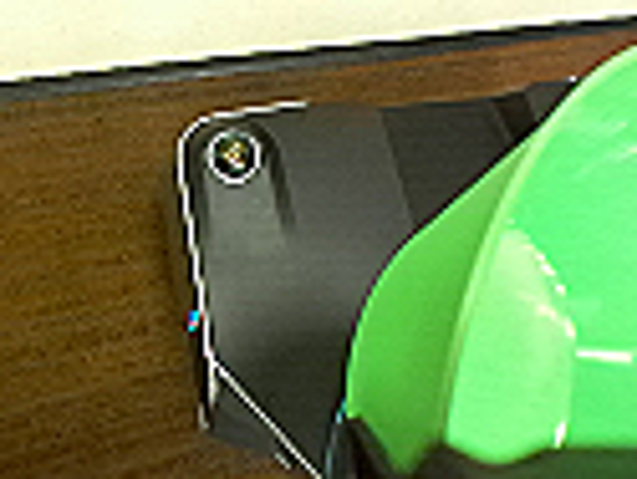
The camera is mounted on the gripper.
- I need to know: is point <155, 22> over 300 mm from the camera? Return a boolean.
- True
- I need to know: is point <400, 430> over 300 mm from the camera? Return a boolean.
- False
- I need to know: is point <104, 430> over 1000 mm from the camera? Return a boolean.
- False
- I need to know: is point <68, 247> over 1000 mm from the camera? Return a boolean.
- False
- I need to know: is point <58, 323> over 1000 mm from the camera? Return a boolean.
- False
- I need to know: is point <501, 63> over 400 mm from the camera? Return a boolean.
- True
